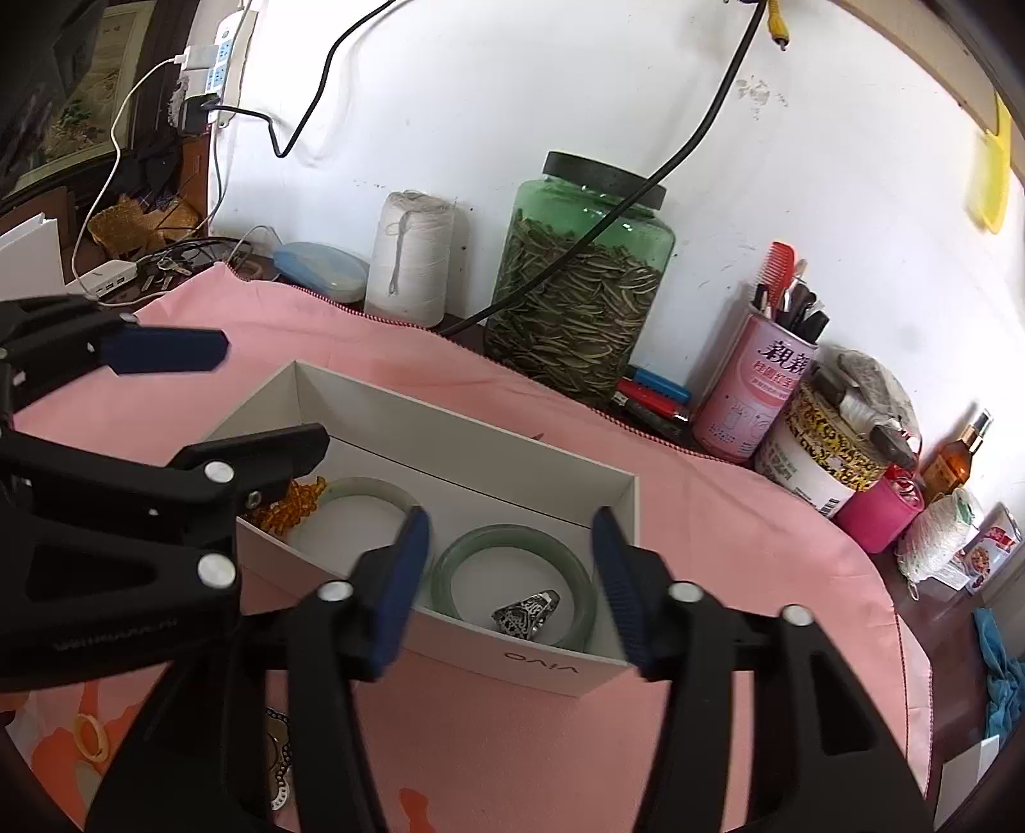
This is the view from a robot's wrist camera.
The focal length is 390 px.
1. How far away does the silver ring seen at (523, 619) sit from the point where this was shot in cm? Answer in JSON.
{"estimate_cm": 13.9}
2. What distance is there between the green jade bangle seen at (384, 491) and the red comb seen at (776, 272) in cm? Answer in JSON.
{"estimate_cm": 31.2}
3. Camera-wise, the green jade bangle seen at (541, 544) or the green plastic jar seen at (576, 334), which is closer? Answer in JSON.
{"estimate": "green jade bangle"}
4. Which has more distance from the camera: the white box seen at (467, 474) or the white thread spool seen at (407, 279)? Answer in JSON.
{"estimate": "white thread spool"}
